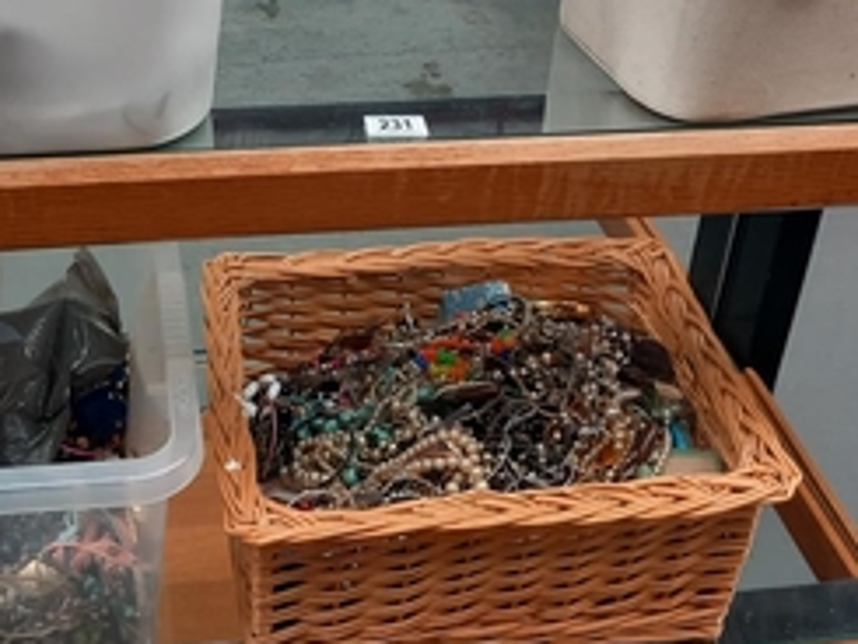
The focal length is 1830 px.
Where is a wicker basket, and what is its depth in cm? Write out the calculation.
Pixel: (485, 530)
Edge pixels: (211, 446), (779, 502)
Span in the image = sqrt((779 - 211)^2 + (502 - 446)^2) = 571 px
Actual span: about 42.6 cm
Depth = focal length * actual span / span in the image = 1830 * 42.6 / 571 = 136.5 cm
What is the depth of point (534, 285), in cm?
165.6
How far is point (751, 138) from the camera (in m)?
1.235
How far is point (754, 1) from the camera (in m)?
1.206
